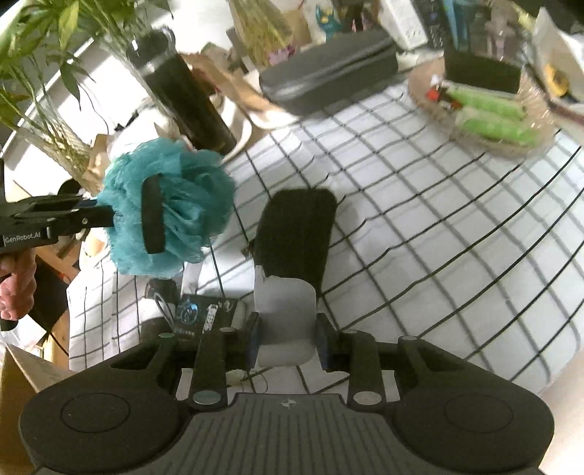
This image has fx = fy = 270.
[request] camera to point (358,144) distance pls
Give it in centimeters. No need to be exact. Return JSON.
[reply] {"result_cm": 32}
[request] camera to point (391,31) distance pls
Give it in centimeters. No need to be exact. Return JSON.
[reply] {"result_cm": 36}
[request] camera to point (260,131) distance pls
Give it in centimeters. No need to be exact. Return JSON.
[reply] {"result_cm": 42}
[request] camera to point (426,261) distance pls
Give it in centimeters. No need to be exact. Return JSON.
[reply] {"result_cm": 22}
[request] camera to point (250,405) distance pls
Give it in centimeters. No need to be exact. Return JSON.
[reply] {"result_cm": 5}
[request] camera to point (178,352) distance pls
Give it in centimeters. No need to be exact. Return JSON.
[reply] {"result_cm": 8}
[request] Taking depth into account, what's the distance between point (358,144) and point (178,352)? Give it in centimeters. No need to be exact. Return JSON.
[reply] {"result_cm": 32}
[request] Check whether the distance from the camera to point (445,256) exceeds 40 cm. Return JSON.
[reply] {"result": false}
